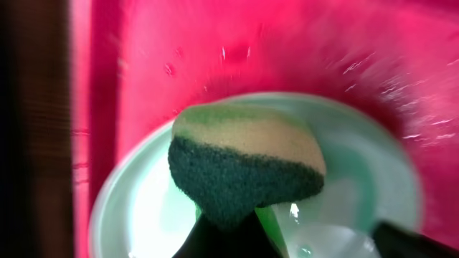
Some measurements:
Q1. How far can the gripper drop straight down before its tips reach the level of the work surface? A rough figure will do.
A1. The tips are 4 cm up.

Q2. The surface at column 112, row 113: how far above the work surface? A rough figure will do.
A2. Its height is 0 cm.

